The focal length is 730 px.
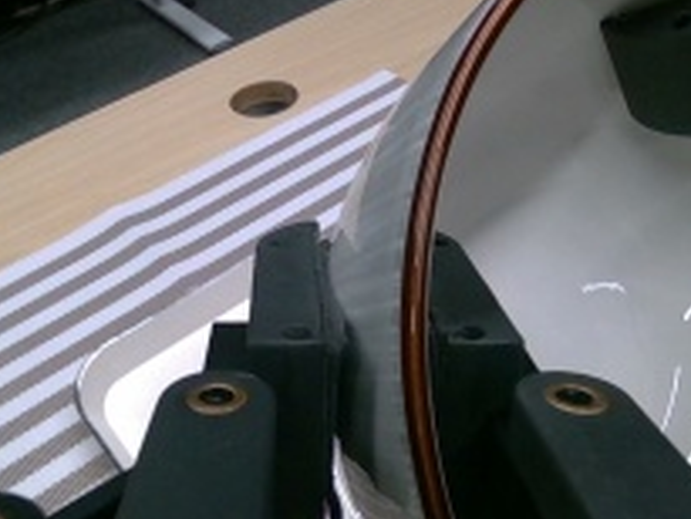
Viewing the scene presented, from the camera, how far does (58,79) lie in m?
2.021

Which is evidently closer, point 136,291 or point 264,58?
point 136,291

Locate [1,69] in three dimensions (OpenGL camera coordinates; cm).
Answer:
(-102.4, 56.6, -209.0)

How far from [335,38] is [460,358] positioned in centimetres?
55.5

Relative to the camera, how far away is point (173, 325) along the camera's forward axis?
0.356 m

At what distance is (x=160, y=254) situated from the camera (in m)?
0.412

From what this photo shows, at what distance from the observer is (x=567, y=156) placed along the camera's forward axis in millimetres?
129

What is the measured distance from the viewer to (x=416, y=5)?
626 mm

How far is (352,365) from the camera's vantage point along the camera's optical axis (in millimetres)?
81

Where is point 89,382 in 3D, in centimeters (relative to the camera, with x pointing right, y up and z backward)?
(-11.8, -5.7, -32.9)

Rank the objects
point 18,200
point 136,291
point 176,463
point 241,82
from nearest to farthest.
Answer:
1. point 176,463
2. point 136,291
3. point 18,200
4. point 241,82

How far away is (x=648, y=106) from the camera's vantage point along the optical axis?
0.349 feet

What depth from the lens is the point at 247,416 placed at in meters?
0.067

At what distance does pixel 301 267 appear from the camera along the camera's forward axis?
9.4 centimetres

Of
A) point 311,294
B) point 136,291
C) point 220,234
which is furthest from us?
point 220,234

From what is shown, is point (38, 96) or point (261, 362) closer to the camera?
point (261, 362)

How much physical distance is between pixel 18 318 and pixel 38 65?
1966mm

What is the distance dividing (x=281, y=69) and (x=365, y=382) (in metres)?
0.515

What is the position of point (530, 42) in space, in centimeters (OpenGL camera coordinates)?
(2.6, 3.0, -10.4)

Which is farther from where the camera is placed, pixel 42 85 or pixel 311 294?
pixel 42 85

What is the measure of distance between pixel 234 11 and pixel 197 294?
2072mm

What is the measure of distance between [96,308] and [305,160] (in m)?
0.165
